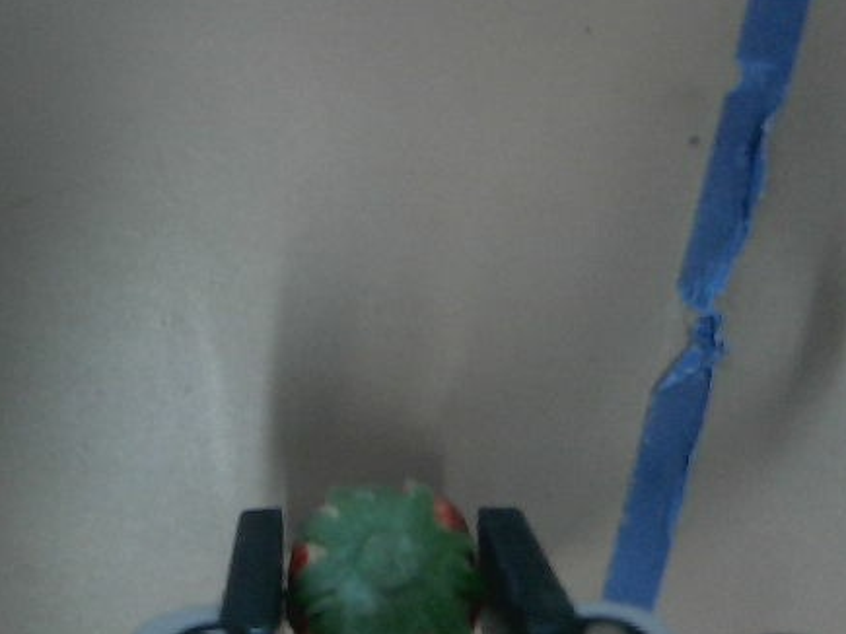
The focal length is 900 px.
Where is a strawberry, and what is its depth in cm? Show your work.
Pixel: (384, 586)
Opposite edges: (288, 590), (481, 590)
Apparent span = 481 - 288 = 193 px
Actual span ≈ 3.0 cm
Distance from the camera = focal length · actual span / apparent span = 900 · 3.0 / 193 = 14.0 cm
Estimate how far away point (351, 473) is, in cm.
16.0
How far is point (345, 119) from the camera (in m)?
0.153
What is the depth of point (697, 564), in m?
0.160
